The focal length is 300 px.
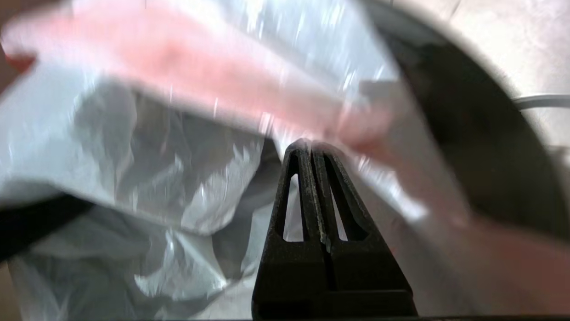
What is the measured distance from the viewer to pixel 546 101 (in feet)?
1.036

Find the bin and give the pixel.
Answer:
[474,146]

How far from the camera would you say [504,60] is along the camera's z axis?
0.328 m

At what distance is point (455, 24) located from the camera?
0.345 m

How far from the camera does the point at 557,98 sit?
31.1cm

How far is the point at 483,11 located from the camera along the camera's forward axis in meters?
0.330

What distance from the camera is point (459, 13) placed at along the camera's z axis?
341mm

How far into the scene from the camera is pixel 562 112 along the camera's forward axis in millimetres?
311

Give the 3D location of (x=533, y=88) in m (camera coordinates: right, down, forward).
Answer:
(0.269, -0.078, 0.320)

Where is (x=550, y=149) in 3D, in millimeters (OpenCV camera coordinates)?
(289, -12, 320)

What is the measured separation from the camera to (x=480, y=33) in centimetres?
33.5
